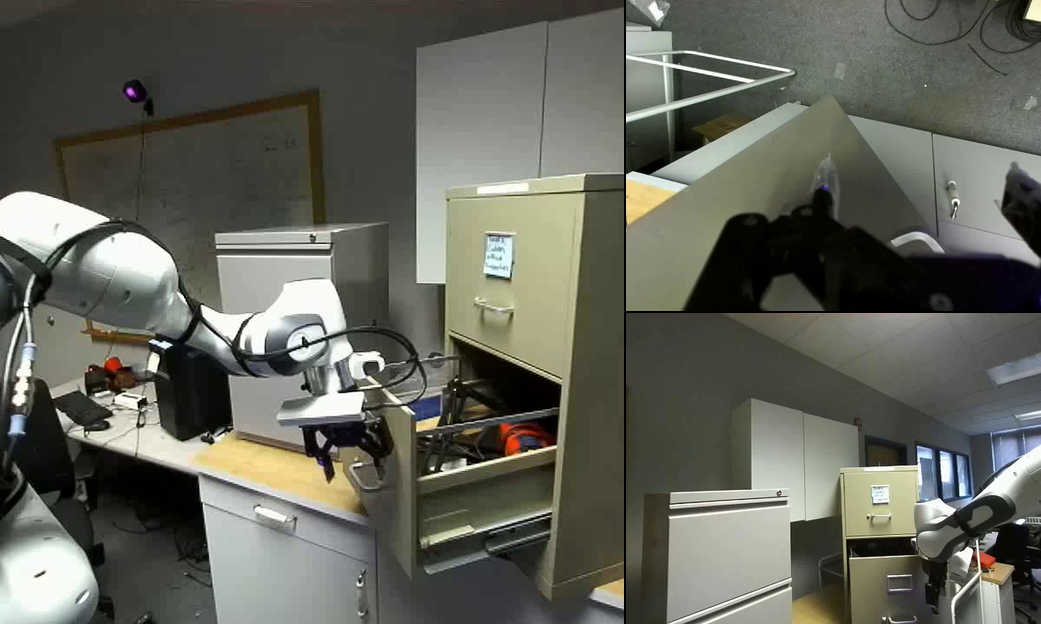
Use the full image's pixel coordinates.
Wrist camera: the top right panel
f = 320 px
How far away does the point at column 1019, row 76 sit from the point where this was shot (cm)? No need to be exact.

About 142 cm from the camera.

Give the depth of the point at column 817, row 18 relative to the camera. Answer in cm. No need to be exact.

Around 158 cm.

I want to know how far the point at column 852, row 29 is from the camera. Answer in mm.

Close to 1553 mm.

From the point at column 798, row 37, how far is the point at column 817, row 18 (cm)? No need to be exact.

They're about 13 cm apart.

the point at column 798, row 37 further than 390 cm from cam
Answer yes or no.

no

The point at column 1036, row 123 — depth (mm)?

It's roughly 1463 mm from the lens.

